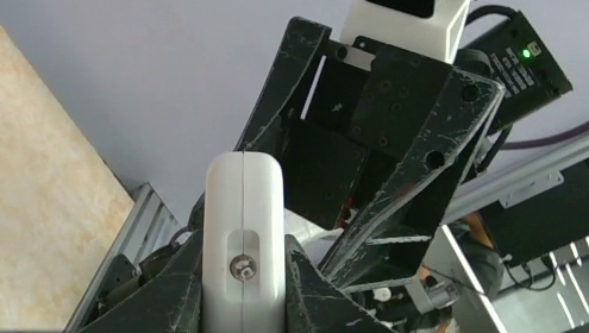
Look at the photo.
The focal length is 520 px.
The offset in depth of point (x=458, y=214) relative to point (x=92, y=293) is three hundred two millimetres.
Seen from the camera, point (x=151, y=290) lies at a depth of ninety-eight millimetres.
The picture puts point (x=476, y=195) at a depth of eight hundred ninety millimetres.
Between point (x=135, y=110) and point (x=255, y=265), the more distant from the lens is point (x=135, y=110).
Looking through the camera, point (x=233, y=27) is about seven hundred sixty-four millimetres away.
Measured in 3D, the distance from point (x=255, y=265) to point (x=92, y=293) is five hundred fifty-four millimetres.
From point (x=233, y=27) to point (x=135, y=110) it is two hundred six millimetres.
